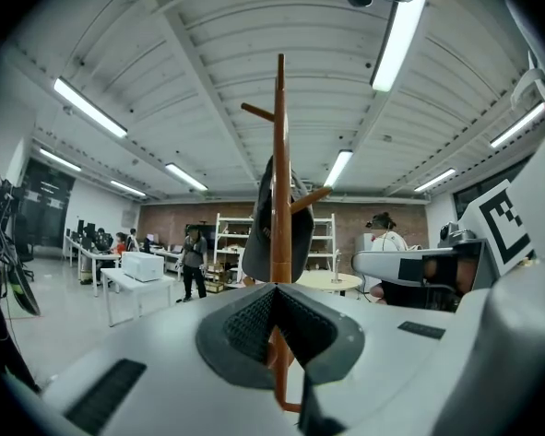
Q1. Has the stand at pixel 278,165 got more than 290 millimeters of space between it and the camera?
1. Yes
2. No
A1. 2.

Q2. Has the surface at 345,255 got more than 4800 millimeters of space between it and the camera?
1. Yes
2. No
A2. 2.

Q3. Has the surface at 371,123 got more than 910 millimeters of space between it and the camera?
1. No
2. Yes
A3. 2.

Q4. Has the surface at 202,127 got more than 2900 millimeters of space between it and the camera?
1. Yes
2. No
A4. 2.

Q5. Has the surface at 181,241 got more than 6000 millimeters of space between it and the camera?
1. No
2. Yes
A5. 1.

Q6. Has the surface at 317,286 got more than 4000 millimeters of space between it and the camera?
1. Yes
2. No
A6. 2.

